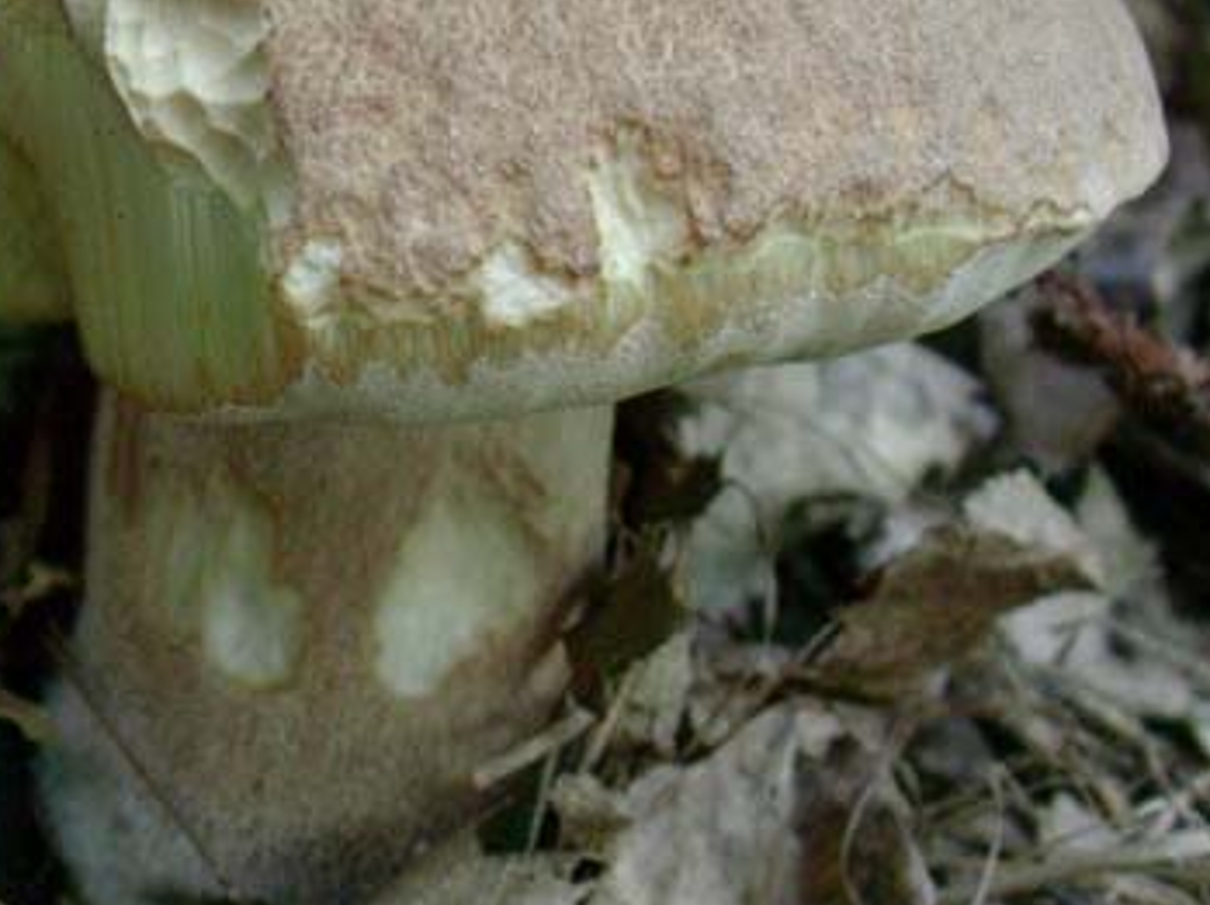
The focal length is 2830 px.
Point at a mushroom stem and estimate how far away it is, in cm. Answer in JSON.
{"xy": [306, 657], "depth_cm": 23.0}
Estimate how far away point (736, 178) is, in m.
0.18
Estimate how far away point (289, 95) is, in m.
0.18
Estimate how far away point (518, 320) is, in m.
0.18
